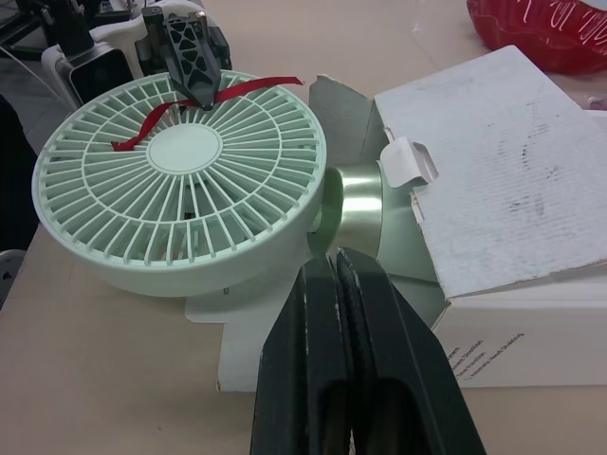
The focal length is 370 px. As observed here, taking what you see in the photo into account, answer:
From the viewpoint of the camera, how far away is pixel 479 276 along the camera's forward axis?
5.25 inches

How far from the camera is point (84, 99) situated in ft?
0.83

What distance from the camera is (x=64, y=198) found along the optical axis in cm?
17.1

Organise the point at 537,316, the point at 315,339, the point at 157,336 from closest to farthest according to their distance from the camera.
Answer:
the point at 315,339 → the point at 537,316 → the point at 157,336

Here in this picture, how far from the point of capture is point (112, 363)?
0.20 metres

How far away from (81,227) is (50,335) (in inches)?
3.45

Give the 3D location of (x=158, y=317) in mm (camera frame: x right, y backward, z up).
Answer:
(-87, -219, -53)

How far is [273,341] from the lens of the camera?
0.217 ft

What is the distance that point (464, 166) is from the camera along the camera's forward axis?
177mm

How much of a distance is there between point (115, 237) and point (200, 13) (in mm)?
181

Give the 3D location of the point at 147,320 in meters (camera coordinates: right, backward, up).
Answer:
(-0.093, -0.217, -0.054)

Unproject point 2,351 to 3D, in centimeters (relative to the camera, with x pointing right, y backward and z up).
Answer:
(-16.5, -19.9, -6.7)

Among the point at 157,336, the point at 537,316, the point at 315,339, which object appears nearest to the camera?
the point at 315,339

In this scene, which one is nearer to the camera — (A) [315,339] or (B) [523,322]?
(A) [315,339]

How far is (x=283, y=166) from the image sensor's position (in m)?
0.19

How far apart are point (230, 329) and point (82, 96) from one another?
187 mm

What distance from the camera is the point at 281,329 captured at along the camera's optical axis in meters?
0.07

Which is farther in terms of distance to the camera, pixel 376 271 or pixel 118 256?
pixel 118 256

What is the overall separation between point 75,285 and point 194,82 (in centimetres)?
14.4

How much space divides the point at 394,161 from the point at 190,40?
0.500 ft

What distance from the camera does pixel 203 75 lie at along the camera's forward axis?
8.65 inches

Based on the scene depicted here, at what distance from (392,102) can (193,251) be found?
0.489ft

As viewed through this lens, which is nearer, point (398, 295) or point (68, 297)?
point (398, 295)
